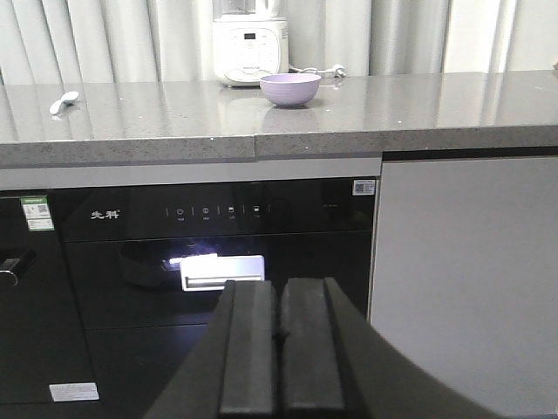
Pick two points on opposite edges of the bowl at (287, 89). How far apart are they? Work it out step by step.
Actual size ~ 11.5 cm
Opposite edges: (261, 89), (316, 89)
Size in the image = 316 - 261 = 55 px
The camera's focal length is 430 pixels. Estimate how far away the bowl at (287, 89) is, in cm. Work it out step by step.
Distance from the camera = focal length * actual size / size in the image = 430 * 11.5 / 55 = 89.9 cm
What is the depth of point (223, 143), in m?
0.743
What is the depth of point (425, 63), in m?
1.348
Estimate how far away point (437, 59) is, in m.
1.330
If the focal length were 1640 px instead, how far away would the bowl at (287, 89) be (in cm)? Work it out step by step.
Distance from the camera = focal length * actual size / size in the image = 1640 * 11.5 / 55 = 342.9 cm
